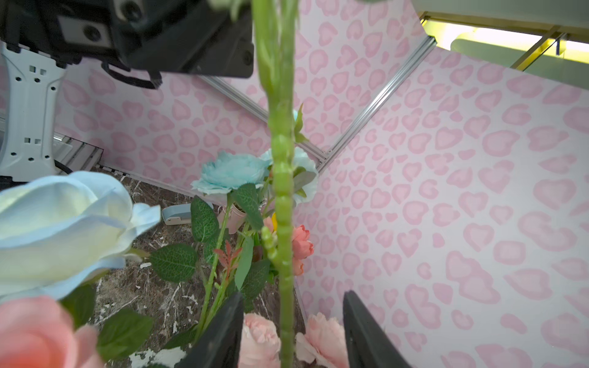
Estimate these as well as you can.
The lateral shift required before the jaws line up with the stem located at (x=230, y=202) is 59 mm left.
